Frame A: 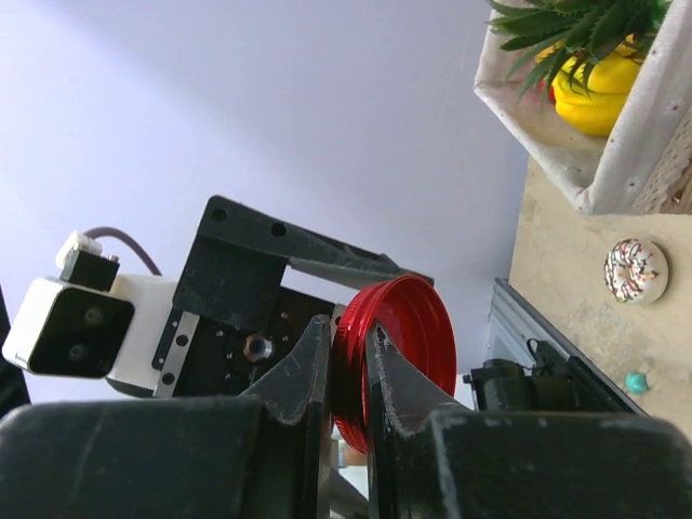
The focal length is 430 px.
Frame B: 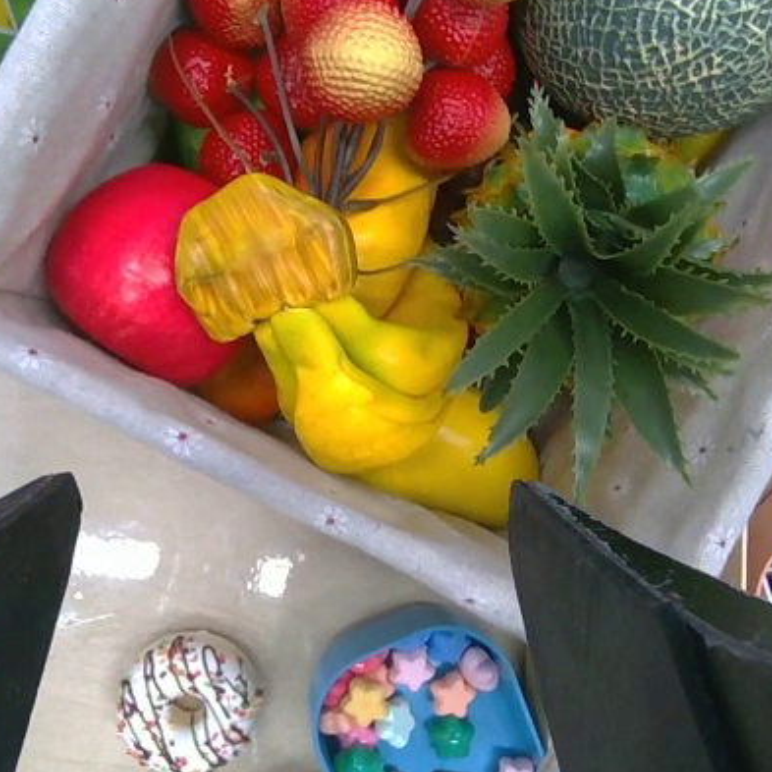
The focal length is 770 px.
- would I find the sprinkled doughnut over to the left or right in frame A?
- Right.
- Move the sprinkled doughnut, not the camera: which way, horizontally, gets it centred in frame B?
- Right.
